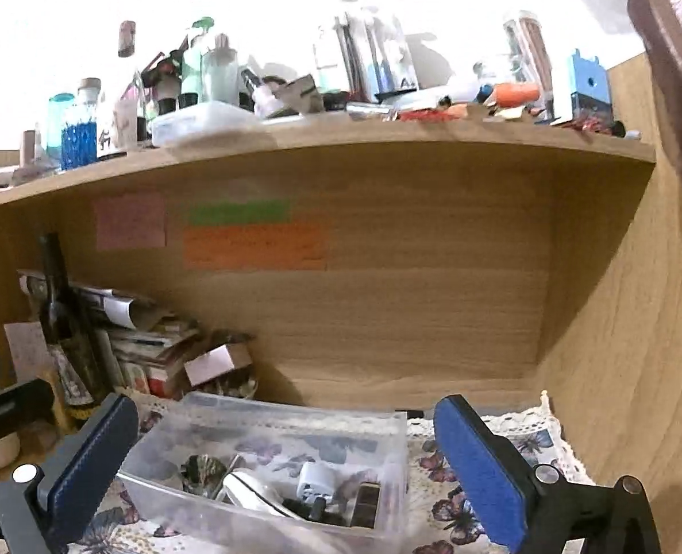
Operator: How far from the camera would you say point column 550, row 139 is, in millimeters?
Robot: I'd say 208 mm.
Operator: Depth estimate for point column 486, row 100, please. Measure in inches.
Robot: Approximately 8.6 in.
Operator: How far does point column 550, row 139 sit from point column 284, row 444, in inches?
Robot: Looks like 16.5 in.
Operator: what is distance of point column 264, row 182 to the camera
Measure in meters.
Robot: 0.448 m, roughly.
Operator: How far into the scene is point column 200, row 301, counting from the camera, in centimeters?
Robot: Around 49.4 cm.
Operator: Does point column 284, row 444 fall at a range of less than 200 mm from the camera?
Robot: no
